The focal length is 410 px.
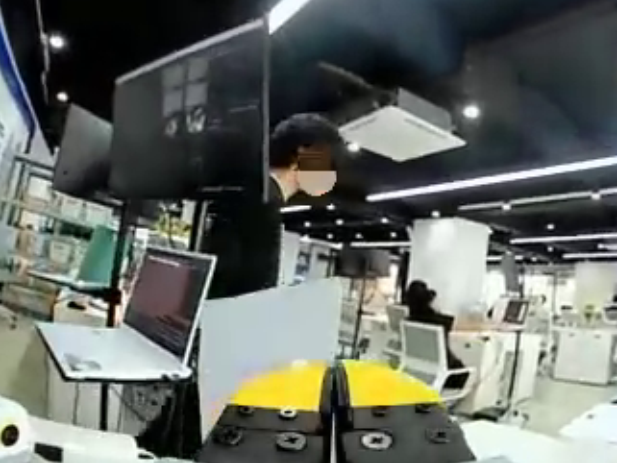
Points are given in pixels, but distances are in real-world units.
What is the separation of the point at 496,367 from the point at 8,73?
17.611 ft

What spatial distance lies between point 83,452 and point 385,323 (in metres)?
3.921

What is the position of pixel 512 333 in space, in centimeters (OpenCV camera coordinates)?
(188.0, 100.9, 338.3)

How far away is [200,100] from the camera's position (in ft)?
2.659

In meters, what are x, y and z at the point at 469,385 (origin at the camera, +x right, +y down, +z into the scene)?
(1.229, 1.238, 2.833)

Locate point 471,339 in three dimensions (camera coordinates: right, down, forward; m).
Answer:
(1.387, 0.965, 3.223)

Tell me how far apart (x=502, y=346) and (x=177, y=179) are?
3410 millimetres

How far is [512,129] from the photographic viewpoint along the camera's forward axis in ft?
11.534

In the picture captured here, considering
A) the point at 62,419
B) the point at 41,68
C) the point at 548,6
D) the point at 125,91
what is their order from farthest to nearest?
the point at 41,68 → the point at 548,6 → the point at 62,419 → the point at 125,91

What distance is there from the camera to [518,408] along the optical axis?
3.472 meters

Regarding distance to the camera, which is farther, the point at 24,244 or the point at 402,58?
the point at 24,244

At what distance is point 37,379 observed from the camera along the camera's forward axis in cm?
232.9

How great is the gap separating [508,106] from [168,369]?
3458 mm

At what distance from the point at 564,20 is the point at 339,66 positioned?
1.833 m

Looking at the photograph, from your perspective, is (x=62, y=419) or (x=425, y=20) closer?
(x=62, y=419)

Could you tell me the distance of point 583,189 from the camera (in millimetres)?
4479

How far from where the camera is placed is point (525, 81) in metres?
2.771

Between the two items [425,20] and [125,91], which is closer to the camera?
[125,91]

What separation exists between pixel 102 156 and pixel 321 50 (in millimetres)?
2098

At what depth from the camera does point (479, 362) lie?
313.5 cm

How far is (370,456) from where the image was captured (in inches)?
2.95

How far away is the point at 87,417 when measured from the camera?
57.97 inches

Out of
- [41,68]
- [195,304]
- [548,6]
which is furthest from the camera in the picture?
[41,68]
